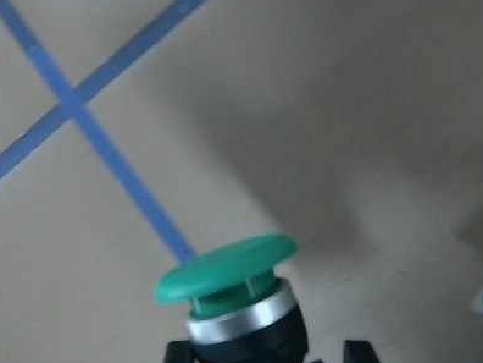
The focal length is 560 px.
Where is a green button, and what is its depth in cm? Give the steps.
Position in the image: (231, 276)
Edge pixels: (159, 301), (284, 260)
Apparent size = √((284 - 159)² + (301 - 260)²) = 132 px
Real size ≈ 3.8 cm
Distance from the camera = focal length × real size / apparent size = 560 × 3.8 / 132 = 16.1 cm
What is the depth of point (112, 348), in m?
0.296
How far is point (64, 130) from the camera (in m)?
0.290
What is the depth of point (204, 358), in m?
0.153
